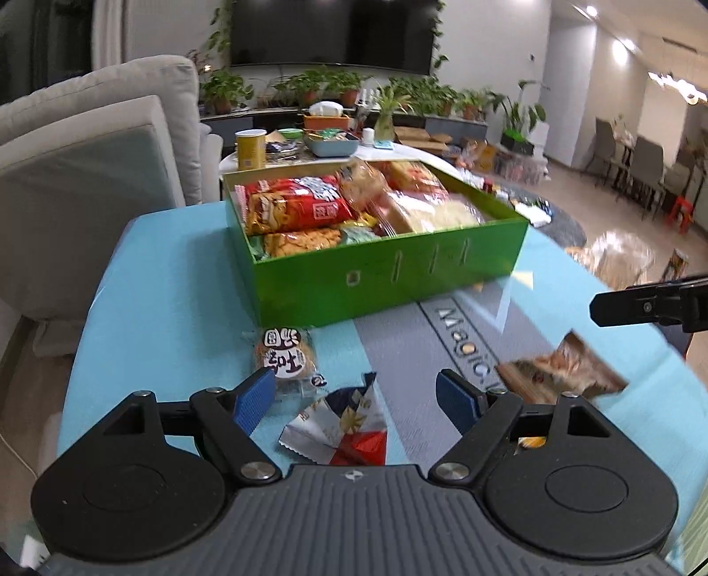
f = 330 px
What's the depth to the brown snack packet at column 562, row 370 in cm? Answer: 20
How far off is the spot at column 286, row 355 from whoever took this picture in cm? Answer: 20
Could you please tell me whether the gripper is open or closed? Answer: It is open.
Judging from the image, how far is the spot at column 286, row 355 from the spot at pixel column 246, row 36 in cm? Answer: 245
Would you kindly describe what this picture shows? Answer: A black robotic gripper is over a blue table with snack packets and a green box full of more packets, in a room with a sofa, plants and a large screen.
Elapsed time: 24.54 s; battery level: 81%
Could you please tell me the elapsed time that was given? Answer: 24.54 s
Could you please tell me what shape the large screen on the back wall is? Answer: The screen is rectangular.
